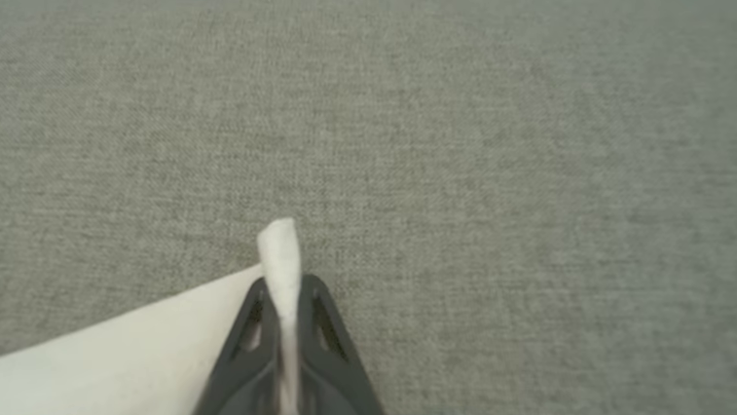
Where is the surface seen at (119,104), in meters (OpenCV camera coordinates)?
(-0.061, -0.026, 0.111)

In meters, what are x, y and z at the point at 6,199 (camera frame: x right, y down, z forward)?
(-0.079, -0.003, 0.091)

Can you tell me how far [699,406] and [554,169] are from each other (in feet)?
0.168

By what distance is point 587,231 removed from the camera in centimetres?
10.3

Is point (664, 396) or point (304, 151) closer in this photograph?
point (664, 396)

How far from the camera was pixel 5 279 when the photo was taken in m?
0.081

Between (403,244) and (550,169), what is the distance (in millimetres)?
39

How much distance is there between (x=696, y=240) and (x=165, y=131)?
0.112 meters

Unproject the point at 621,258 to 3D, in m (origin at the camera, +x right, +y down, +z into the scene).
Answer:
(0.046, 0.010, 0.099)

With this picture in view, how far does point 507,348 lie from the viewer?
0.085 metres

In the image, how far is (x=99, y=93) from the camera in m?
0.114

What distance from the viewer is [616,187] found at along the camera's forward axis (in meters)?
0.112

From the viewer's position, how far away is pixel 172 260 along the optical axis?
3.47 inches

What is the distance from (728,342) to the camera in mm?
90

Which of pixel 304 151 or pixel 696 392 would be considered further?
pixel 304 151

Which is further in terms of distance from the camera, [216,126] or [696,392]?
[216,126]

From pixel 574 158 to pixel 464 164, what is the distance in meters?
0.024

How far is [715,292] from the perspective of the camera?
0.096 metres

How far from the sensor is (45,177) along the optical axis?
3.74 inches
